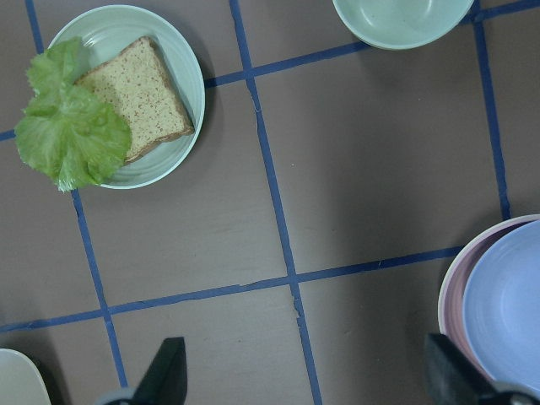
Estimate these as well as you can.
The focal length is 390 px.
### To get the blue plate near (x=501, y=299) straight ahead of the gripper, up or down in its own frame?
It's down.

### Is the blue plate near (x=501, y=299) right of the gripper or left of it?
For the blue plate near (x=501, y=299), it's right.

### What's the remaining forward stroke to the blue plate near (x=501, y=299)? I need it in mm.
262 mm.

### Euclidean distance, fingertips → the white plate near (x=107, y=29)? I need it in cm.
43.4 cm in a straight line.

